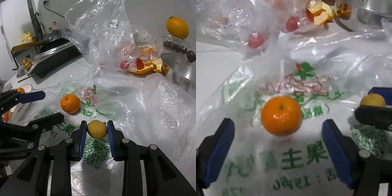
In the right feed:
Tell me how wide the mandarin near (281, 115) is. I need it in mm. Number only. 40
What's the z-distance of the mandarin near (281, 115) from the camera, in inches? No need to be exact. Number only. 6
